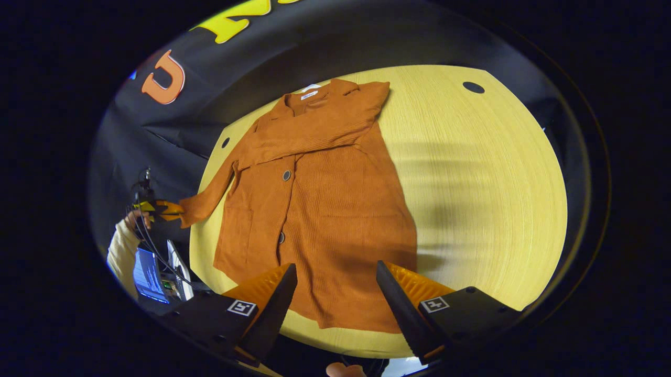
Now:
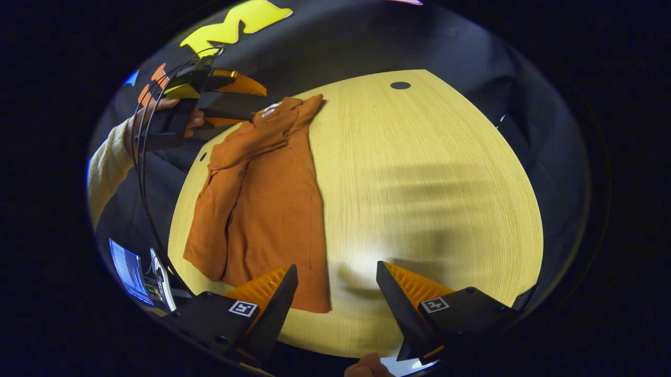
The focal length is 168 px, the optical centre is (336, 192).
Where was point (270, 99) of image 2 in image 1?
[309, 78]
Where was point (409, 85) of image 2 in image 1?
[483, 89]
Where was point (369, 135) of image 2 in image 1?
[461, 151]
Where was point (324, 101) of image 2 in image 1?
[390, 91]
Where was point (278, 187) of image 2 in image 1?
[350, 205]
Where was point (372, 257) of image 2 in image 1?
hidden
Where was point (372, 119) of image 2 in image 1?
[459, 128]
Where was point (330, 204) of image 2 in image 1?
[423, 237]
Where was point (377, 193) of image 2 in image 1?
[471, 228]
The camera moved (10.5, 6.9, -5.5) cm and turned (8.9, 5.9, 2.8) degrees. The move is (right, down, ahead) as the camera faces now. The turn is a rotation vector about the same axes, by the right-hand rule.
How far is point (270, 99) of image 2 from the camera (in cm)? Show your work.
Match in image 1: (309, 78)
Lens distortion: too large to triangulate
Estimated depth: about 50.3 cm
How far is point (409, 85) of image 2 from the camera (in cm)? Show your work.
Match in image 1: (483, 89)
Lens distortion: too large to triangulate
Estimated depth: about 32.2 cm
